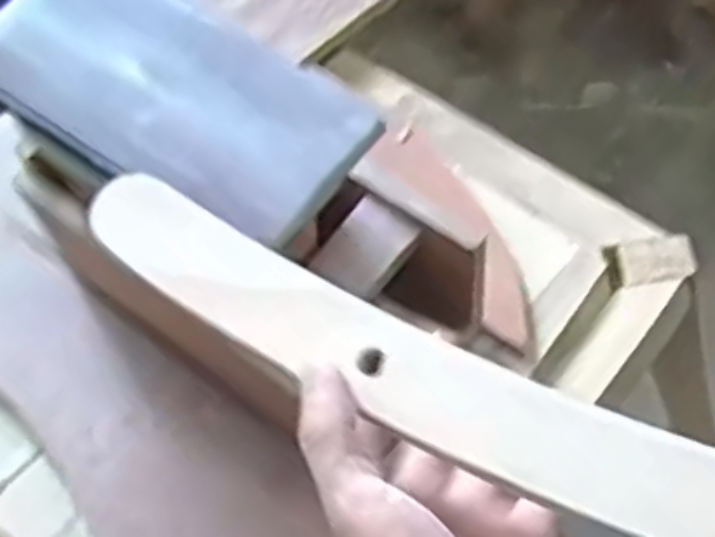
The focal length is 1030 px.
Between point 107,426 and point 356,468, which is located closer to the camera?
point 356,468

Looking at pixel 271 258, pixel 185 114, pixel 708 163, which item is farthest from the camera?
pixel 708 163

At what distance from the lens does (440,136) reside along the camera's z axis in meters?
0.782

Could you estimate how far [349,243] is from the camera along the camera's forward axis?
0.618 m

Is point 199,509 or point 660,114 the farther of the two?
point 660,114

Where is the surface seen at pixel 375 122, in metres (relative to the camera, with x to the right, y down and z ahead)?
(0.010, -0.075, 0.539)

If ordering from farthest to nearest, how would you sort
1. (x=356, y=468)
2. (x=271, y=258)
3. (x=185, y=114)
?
(x=185, y=114) → (x=271, y=258) → (x=356, y=468)

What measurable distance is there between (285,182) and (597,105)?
83.9 cm

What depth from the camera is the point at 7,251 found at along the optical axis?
0.743 meters

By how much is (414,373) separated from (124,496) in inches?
12.58

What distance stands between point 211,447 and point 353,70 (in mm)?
326

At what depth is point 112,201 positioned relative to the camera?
0.449m

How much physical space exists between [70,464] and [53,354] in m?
0.080

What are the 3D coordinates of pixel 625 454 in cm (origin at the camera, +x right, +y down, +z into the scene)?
(9.1, 6.3, 34.5)

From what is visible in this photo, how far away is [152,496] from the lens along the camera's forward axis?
63.4cm

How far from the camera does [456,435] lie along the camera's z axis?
1.206 feet

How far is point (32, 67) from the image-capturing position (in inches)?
22.55

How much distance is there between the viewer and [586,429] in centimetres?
35.4

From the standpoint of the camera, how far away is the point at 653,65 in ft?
4.257

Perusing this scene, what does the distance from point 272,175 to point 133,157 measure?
0.073 metres

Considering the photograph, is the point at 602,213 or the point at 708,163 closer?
the point at 602,213

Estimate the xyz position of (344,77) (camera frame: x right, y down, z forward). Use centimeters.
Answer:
(-1.0, -14.7, 81.1)

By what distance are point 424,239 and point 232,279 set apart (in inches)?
8.15
